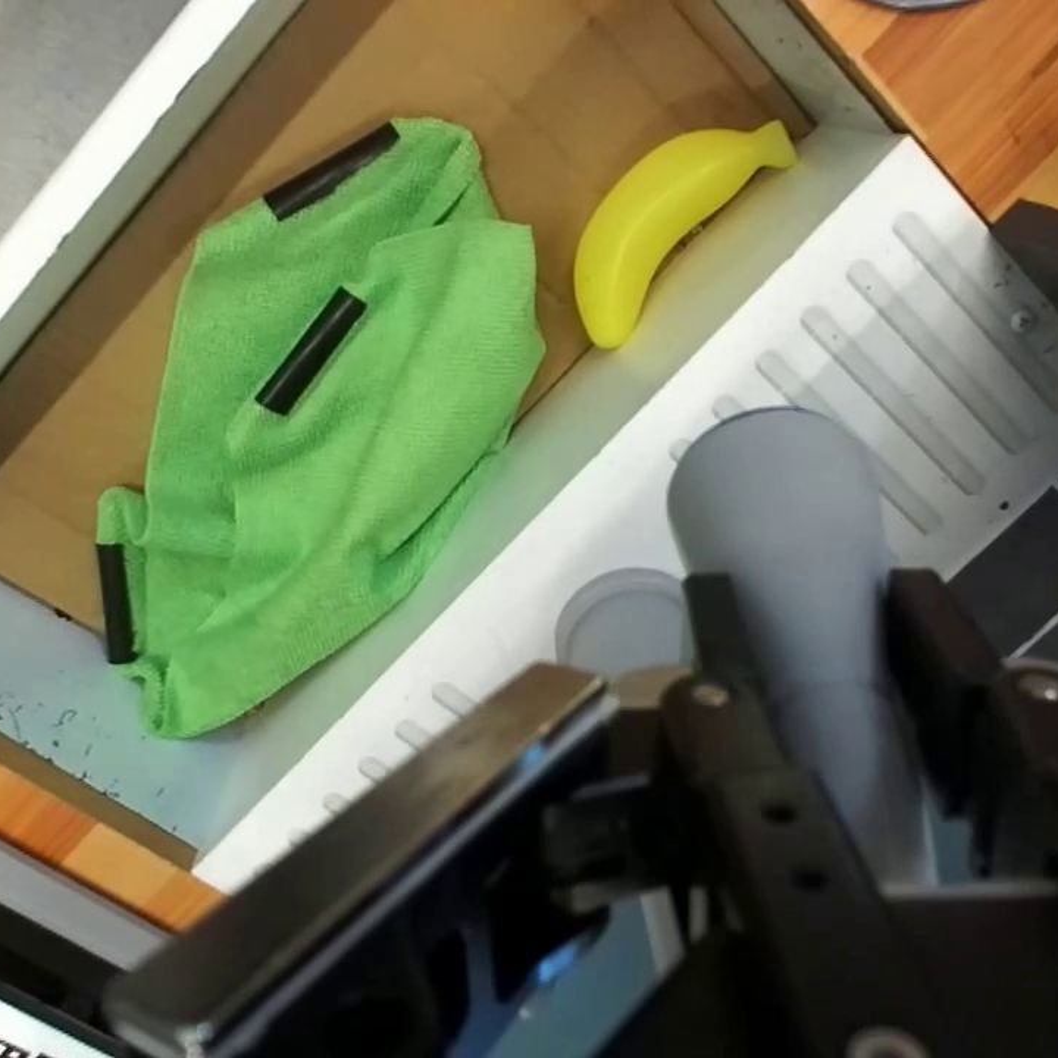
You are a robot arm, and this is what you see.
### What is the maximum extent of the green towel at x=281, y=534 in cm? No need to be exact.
about 23 cm

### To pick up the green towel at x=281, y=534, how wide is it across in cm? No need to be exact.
about 11 cm

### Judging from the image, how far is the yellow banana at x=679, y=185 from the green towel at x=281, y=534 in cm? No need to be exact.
about 18 cm

